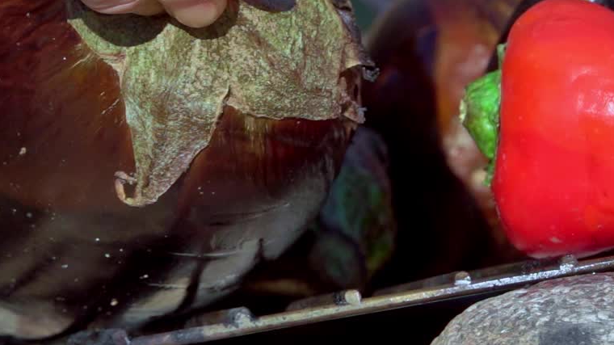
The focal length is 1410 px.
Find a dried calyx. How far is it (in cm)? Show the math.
Position in the image: (228, 69)
Endpoints: (124, 104), (354, 26)
Size in pixels = √((354 − 124)² + (104 − 26)²) = 243 px
True size ≈ 5.5 cm
Depth = focal length × true size ÷ size in pixels = 1410 × 5.5 ÷ 243 = 31.9 cm
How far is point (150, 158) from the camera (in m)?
0.32
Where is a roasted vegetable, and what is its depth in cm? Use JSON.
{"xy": [70, 136], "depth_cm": 31.8}
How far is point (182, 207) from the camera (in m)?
0.32
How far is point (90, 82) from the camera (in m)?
0.32
